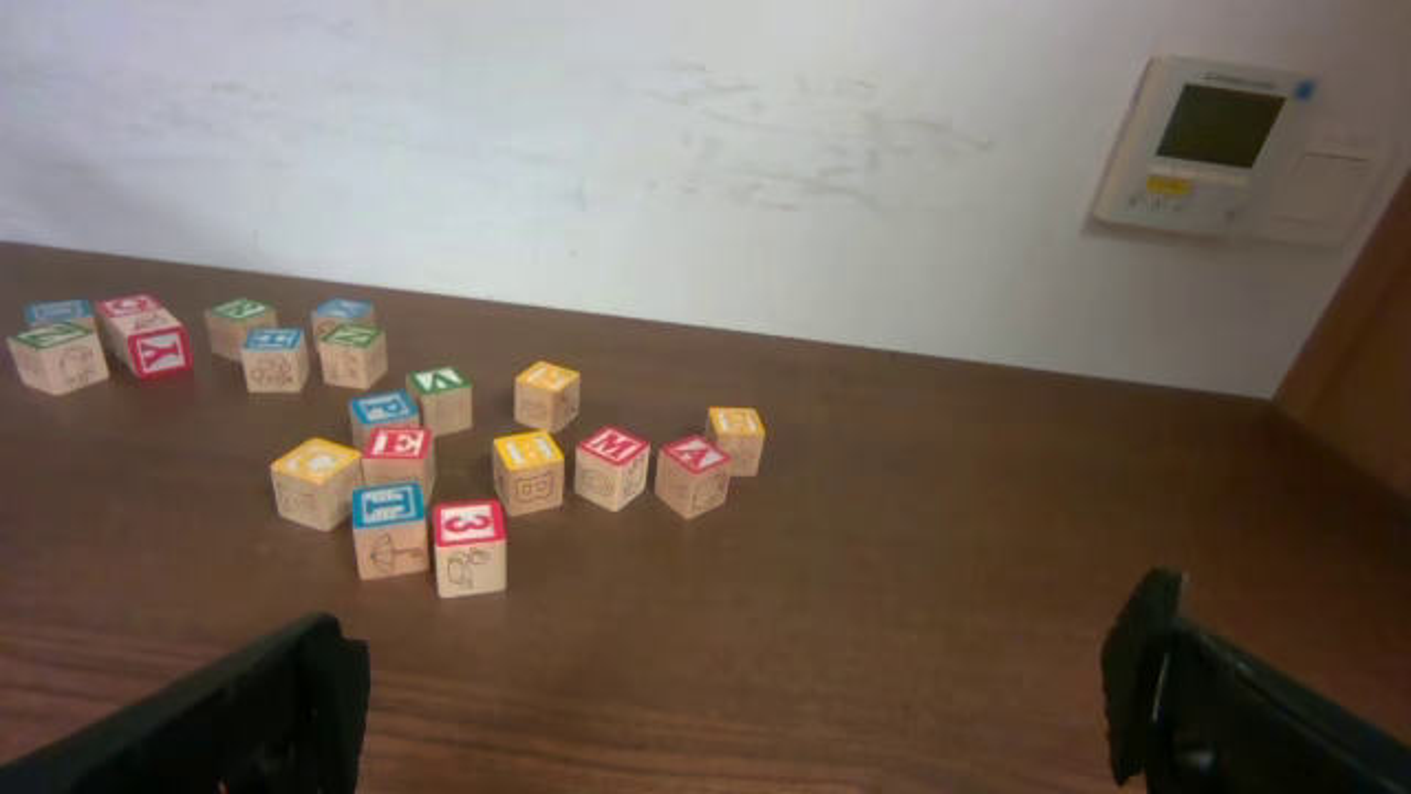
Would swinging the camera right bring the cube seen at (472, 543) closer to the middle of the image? No
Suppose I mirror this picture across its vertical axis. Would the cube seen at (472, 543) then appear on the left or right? Right
